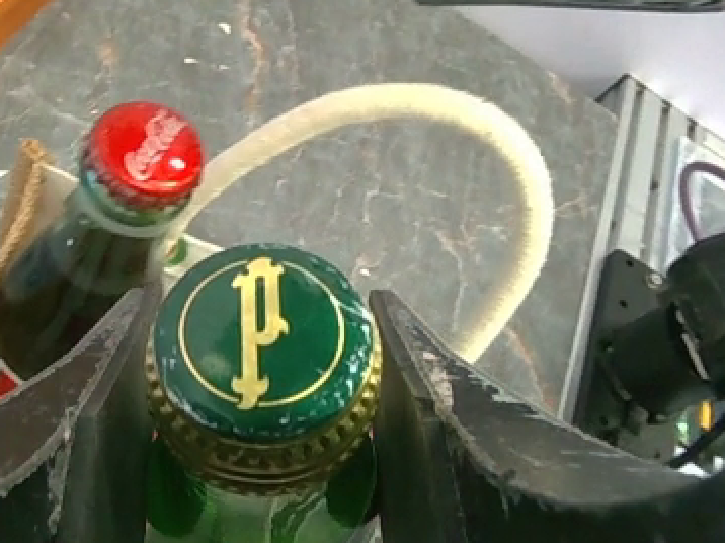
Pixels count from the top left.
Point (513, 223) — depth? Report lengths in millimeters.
590 mm from the camera.
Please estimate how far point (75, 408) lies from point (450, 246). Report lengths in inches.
18.6 in or so.
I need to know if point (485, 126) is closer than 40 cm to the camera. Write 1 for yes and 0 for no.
1
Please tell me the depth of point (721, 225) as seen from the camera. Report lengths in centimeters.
Roughly 71.2 cm from the viewpoint.
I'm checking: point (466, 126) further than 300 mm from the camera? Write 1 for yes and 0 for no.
0
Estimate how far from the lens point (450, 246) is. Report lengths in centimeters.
55.1 cm.
